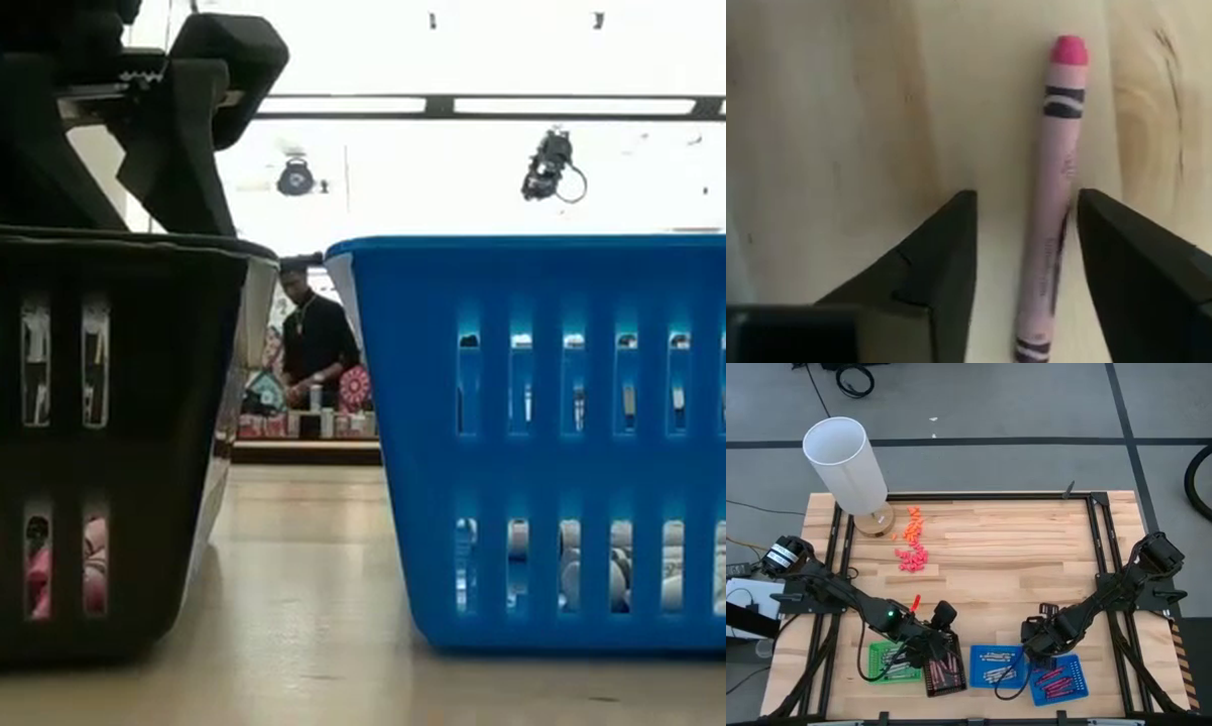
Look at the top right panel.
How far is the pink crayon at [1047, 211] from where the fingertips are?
0.4 centimeters.
